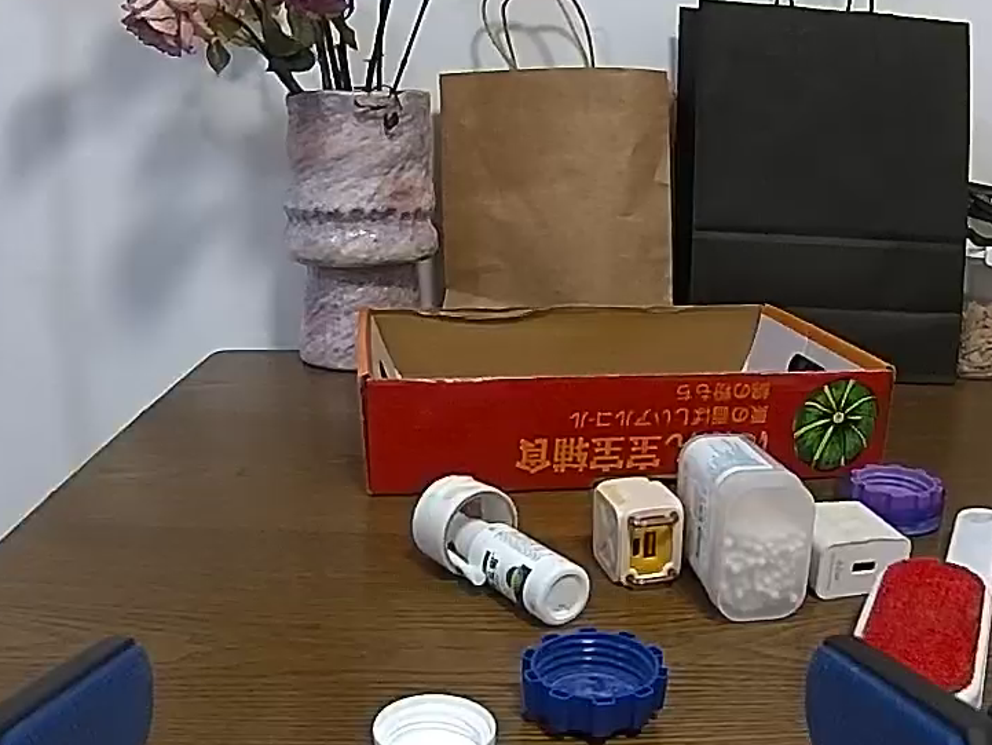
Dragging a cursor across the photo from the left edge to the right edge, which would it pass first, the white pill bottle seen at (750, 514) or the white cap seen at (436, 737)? the white cap
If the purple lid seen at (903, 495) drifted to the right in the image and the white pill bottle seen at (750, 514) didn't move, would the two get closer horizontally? no
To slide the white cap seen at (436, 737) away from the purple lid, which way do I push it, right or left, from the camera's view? left
